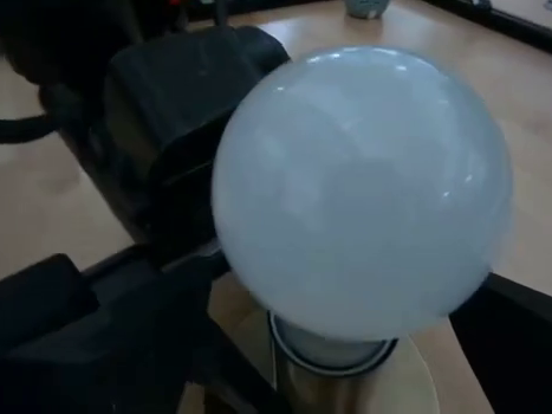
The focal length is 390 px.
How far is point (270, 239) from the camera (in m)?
0.066
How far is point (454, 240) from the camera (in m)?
0.064
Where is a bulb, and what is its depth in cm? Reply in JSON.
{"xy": [362, 193], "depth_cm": 6.2}
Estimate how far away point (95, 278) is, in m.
0.132
